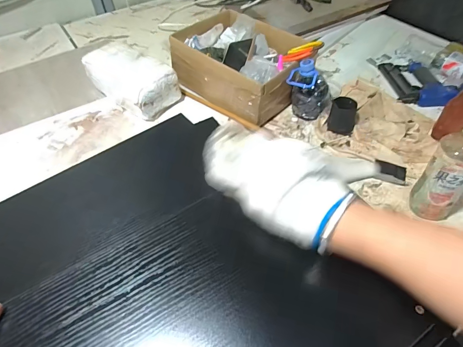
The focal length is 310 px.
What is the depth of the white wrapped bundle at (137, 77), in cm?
79.6
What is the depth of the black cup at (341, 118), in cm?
73.2
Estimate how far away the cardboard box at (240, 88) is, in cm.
83.6
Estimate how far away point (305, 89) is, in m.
0.71
